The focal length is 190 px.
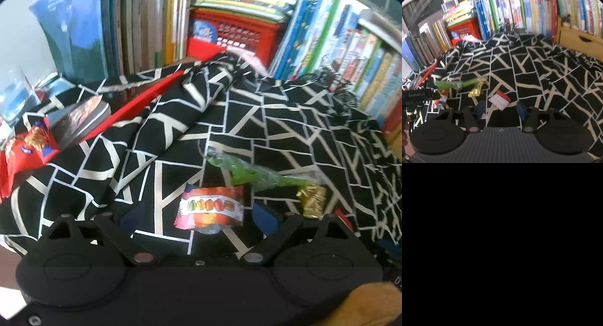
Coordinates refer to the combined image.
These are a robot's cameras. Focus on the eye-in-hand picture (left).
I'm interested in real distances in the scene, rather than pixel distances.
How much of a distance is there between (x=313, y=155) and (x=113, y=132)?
0.31 metres

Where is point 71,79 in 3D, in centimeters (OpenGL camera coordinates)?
(-25.1, 15.5, -28.2)

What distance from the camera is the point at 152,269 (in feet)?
0.17

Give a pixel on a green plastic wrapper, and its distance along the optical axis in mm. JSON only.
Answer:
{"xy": [246, 172], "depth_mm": 197}

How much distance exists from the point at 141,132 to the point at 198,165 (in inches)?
3.42

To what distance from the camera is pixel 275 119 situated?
1.029 ft

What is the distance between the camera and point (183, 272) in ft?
0.17

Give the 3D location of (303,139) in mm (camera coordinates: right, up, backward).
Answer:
(181, 33, -292)

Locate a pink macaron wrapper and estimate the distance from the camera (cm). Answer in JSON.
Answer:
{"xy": [209, 212], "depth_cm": 18.1}

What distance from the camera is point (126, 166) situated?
0.22 m

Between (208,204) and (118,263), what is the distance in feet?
0.45

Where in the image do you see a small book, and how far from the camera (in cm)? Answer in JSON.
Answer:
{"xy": [80, 120], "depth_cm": 21.9}

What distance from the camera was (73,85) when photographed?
0.28m

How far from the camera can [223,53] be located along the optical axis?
344mm

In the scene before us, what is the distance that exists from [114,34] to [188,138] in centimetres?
20.6

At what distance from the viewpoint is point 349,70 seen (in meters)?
0.30

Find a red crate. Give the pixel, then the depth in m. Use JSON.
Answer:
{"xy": [233, 37], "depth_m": 0.373}

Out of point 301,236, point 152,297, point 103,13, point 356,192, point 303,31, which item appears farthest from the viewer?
point 303,31

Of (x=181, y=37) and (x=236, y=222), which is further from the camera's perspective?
(x=181, y=37)

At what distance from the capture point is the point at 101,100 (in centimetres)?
24.4

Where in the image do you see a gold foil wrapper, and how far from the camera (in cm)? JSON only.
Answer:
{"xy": [311, 200], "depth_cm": 20.1}

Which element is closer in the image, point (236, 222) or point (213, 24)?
point (236, 222)

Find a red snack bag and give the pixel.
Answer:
(22,150)
